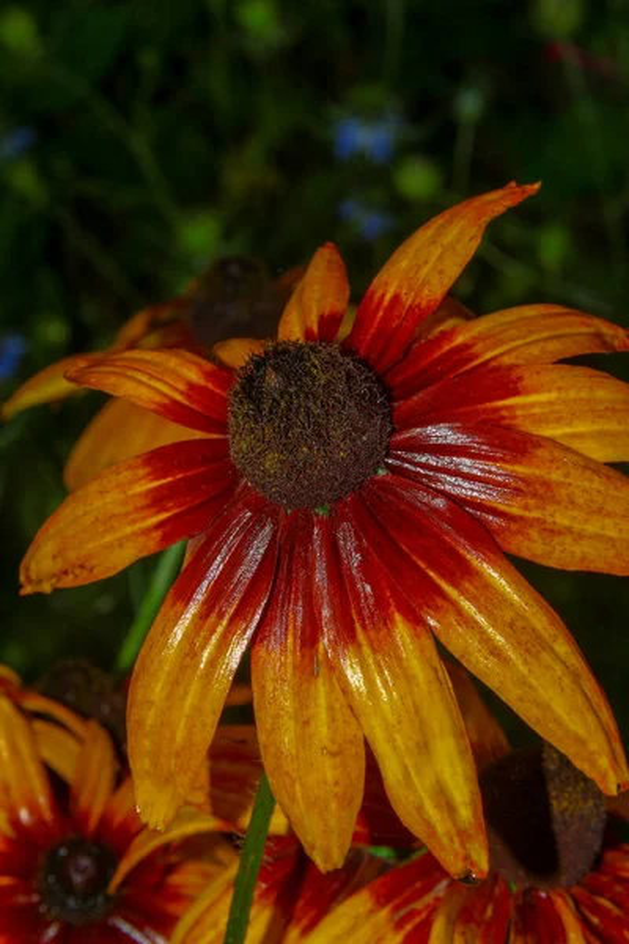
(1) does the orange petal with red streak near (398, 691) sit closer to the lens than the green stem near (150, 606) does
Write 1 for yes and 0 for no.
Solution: 1
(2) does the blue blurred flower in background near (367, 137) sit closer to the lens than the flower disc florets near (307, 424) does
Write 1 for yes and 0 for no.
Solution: 0
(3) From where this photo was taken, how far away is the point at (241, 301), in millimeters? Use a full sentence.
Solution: From the lens, the point at (241, 301) is about 329mm away.
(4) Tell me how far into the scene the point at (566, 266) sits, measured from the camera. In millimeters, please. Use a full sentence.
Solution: The point at (566, 266) is at a depth of 489mm.
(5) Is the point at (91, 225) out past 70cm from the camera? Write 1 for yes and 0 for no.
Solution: 0
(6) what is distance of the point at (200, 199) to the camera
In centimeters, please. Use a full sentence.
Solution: The camera sees the point at (200, 199) at a depth of 50.8cm.
